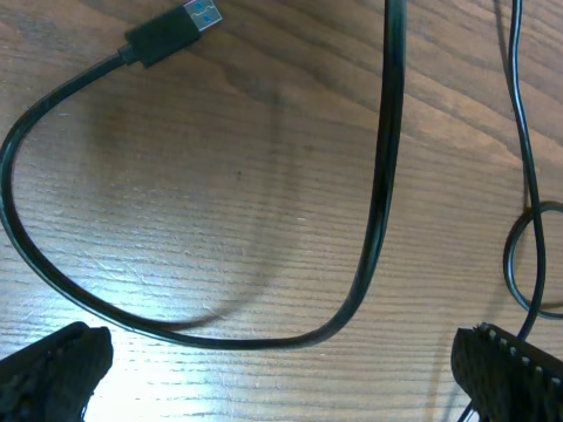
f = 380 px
Prompt: What distance is the spot at pixel x=346, y=372 from the camera at?
Response: The depth is 213 mm.

Prompt: What distance is the spot at pixel x=363, y=356 from the camera at?
Response: The depth is 216 mm.

Prompt: What distance is the spot at pixel x=558, y=81 from the camera at?
Response: The depth is 244 mm.

Prompt: What distance is the spot at pixel x=503, y=342 from the camera at?
Response: The depth is 82 mm.

Prompt: What distance is the spot at pixel x=424, y=110 from the camera at?
Response: The depth is 211 mm.

Prompt: What distance is the spot at pixel x=73, y=158 from the camera at?
Response: The depth is 157 mm.

Prompt: how far away is the spot at pixel x=531, y=293 from the spot at pixel x=503, y=342
Response: I'd say 218 mm.

Prompt: How much distance separates the camera from the spot at pixel x=531, y=293?
Response: 259 mm from the camera.

